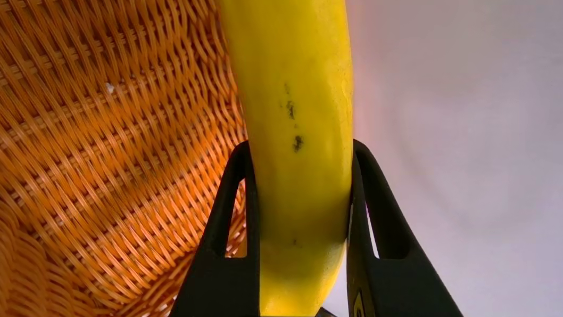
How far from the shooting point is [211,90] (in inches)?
8.06

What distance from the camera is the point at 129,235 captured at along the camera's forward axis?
0.632 ft

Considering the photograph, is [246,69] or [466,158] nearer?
[246,69]

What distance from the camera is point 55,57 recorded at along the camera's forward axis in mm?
142

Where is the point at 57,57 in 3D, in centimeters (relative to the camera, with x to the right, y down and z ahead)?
(-9.6, -4.3, 14.3)

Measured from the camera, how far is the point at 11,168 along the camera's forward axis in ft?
0.468

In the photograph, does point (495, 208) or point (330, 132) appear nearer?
point (330, 132)

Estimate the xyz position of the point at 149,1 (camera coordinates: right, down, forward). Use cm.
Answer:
(-6.4, -7.6, 16.5)

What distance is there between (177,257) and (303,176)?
0.169 metres

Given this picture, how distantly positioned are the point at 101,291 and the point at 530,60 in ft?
0.818

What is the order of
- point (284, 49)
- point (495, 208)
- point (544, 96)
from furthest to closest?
point (495, 208) > point (544, 96) > point (284, 49)

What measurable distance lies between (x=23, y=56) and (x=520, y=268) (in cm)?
30.3

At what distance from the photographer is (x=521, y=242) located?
0.221 metres

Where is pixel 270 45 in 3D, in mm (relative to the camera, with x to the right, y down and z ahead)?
(-3, -25, 76)

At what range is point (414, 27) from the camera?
0.590 feet

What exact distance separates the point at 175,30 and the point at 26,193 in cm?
10.7

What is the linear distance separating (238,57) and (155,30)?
0.371 feet

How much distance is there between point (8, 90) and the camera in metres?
0.135

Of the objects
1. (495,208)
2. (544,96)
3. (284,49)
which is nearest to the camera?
(284,49)

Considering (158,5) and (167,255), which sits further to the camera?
(167,255)

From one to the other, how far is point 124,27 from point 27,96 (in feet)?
0.170

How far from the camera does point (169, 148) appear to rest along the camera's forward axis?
7.76 inches

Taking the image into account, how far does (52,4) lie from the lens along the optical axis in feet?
0.447
